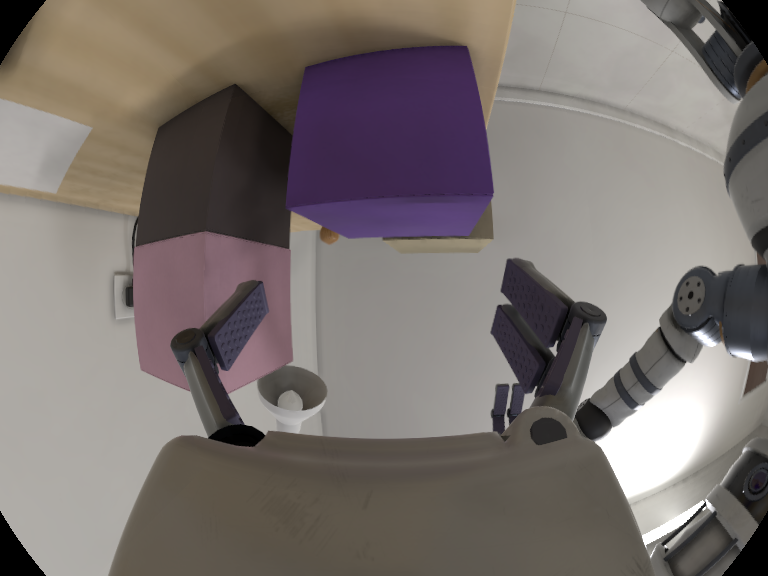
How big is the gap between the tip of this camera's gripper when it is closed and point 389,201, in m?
0.046

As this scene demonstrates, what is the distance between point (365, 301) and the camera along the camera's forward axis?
3.918 ft

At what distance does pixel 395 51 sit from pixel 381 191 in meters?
0.094

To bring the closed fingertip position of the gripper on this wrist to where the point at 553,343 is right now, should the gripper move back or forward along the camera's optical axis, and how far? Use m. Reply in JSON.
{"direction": "back", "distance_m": 0.045}

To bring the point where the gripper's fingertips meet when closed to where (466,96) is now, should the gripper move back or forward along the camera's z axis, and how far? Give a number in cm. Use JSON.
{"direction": "back", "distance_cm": 2.4}

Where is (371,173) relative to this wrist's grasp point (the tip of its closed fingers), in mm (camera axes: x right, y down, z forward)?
(-5, -58, -14)

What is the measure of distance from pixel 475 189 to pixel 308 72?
126 millimetres

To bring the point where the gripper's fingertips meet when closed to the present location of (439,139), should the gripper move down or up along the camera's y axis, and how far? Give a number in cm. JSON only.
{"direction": "up", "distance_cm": 7.4}

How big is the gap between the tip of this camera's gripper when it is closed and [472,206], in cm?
6.4

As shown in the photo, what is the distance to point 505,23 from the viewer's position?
81mm

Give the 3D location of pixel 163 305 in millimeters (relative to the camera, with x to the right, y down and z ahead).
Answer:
(-147, 12, 136)

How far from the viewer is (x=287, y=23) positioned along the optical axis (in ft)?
0.278

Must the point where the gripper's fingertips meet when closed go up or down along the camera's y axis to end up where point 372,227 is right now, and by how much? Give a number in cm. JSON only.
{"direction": "up", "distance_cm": 4.6}

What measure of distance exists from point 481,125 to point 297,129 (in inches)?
3.79

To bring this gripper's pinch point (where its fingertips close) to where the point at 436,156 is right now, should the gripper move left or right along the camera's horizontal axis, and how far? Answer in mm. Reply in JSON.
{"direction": "right", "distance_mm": 25}

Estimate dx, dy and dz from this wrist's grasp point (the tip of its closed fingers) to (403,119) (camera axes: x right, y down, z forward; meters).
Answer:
(0.010, -0.087, -0.018)

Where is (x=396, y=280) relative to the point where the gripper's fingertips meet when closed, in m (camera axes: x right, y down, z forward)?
(0.055, -0.037, 1.035)

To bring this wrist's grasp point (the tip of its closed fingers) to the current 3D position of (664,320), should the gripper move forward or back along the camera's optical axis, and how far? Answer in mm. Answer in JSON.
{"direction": "forward", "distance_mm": 110}

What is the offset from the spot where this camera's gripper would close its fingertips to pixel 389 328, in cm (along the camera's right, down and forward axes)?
(2.5, 17.5, 104.4)

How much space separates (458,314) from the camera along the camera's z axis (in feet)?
3.656
